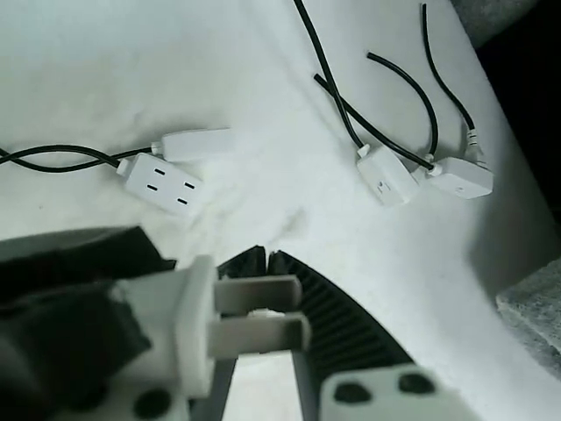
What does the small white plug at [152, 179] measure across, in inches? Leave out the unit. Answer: 1.2
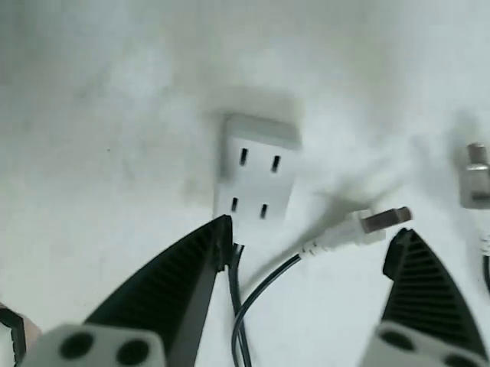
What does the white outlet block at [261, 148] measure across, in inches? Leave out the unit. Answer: 1.2
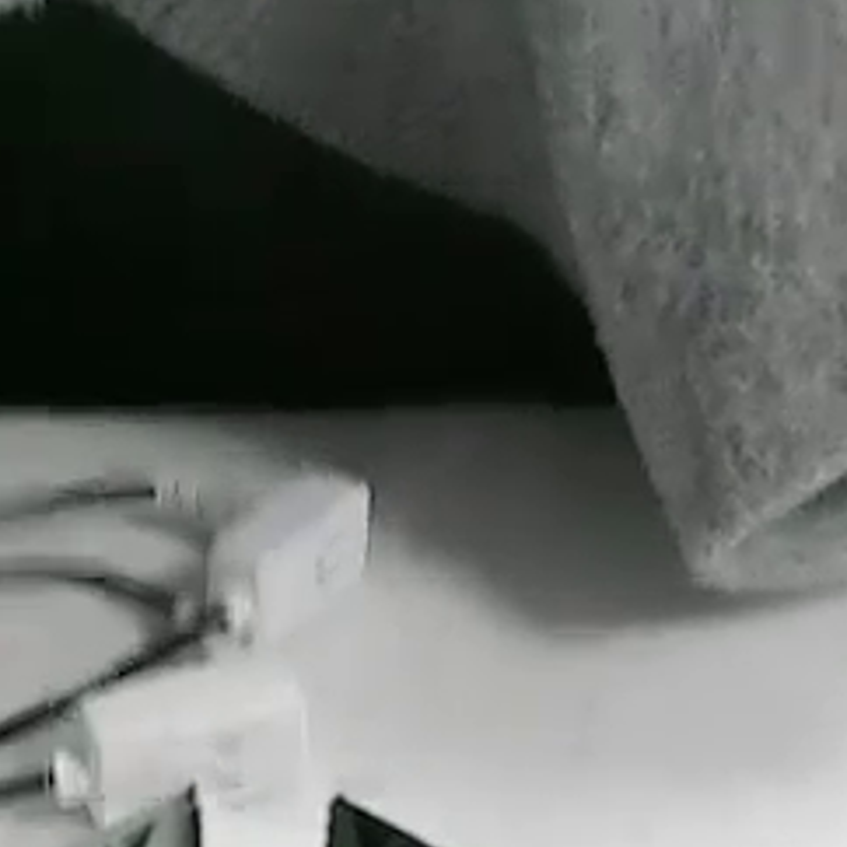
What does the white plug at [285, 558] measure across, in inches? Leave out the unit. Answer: 1.3
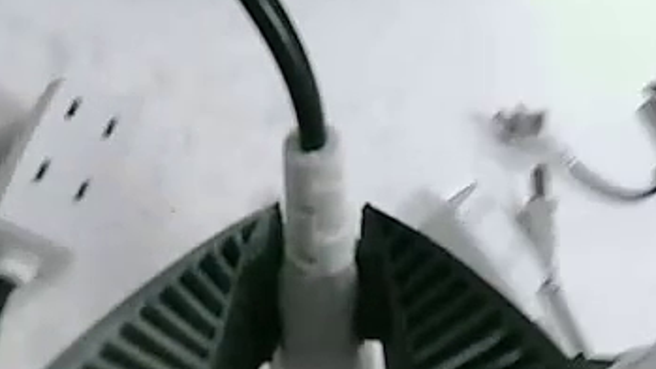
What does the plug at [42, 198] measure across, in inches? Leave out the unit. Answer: 1.2
